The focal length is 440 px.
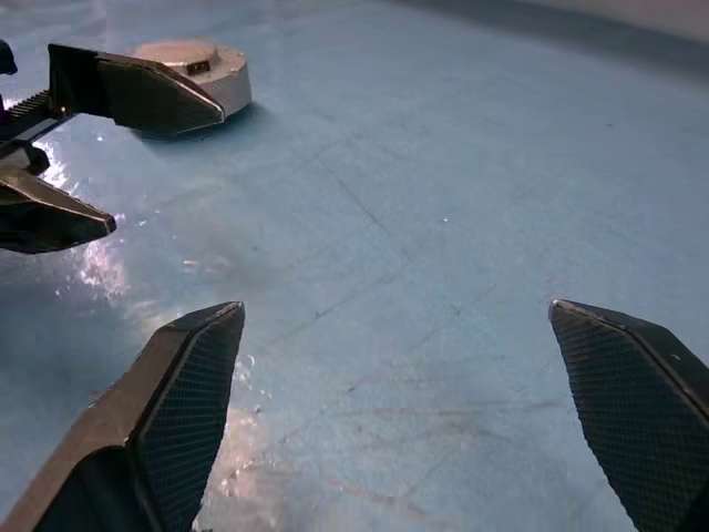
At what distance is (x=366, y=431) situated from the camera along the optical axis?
15.2 cm

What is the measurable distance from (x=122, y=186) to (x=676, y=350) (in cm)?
29.3

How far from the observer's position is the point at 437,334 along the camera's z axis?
184mm

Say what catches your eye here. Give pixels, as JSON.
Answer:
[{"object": "housing", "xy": [189, 68]}]

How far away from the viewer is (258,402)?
0.531ft

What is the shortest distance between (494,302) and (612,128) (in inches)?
8.82

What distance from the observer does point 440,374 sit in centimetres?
16.9

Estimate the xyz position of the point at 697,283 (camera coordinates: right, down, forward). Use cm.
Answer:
(17.0, 0.8, 21.0)

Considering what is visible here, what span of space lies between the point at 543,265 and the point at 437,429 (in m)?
0.108

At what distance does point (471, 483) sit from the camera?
13.9cm

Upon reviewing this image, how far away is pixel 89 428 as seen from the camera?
6.2 cm

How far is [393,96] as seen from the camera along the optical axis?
0.375 meters

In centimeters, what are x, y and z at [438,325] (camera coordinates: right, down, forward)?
(3.8, 2.5, 18.8)

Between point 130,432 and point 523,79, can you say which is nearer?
point 130,432

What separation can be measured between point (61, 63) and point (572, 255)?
247mm

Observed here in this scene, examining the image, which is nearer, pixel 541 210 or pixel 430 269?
pixel 430 269

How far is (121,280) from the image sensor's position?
0.696 feet

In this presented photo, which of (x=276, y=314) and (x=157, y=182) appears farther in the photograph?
(x=157, y=182)
